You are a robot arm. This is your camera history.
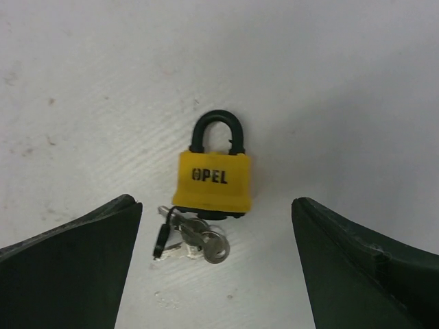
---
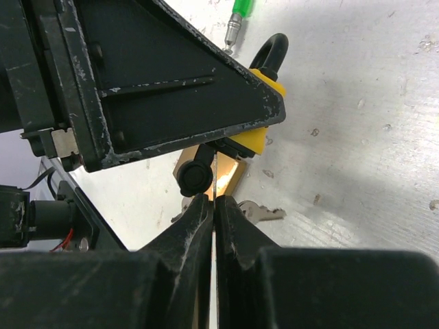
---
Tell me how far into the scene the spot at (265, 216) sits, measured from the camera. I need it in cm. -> 20.1 centimetres.
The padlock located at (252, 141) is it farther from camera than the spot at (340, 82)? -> No.
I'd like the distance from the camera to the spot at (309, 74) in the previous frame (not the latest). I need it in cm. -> 19.1 centimetres.
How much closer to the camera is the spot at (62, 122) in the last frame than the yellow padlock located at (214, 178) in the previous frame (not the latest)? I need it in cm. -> 7.6 centimetres.
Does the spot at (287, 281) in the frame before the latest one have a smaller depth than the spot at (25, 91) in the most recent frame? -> No.
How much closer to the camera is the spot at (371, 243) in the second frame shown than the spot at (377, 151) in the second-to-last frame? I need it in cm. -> 3.1 centimetres.
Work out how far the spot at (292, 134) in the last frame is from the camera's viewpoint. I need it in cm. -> 20.5 centimetres.
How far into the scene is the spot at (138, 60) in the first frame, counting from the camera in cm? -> 20.3 centimetres.
